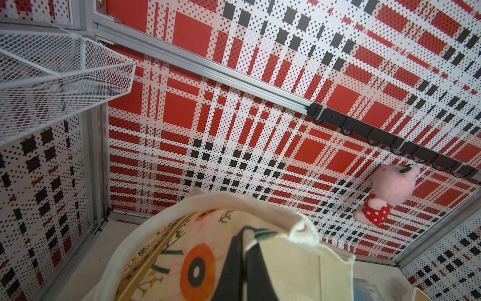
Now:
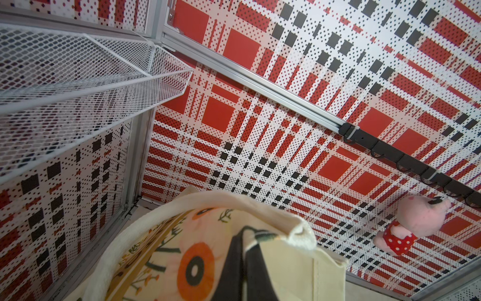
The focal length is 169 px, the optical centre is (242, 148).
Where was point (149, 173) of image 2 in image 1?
[115, 183]
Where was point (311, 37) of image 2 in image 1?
[266, 14]
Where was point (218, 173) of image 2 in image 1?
[192, 172]
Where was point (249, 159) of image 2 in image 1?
[222, 154]
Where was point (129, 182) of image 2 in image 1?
[94, 196]
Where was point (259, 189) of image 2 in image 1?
[238, 182]
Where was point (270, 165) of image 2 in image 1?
[245, 157]
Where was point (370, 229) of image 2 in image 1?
[351, 204]
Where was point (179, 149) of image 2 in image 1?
[144, 153]
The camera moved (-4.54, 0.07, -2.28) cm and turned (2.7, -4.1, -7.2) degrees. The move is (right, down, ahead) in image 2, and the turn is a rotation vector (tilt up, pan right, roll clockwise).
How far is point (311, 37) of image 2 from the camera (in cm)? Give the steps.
Same point in image 1: (266, 14)
Lens distortion: small, but non-square pixels can throw off triangulation
Depth by eye ≈ 34.7 cm
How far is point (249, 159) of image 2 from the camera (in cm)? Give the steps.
Same point in image 1: (222, 154)
Lens distortion: small
Corrected for the turn = (222, 154) rotated by (-2.7, 4.1, 7.2) degrees = (233, 160)
Parallax in x = 233 - 249 = -16 px
Pixels from centre = 233 - 242 = -9 px
Depth = (focal length × move right - pixels from centre × move ahead) / parallax = (169 × (-4.54) - (-9) × (-2.28)) / (-16) = (-767.26 - 20.52) / (-16) = -787.78 / (-16) = 49.2 cm
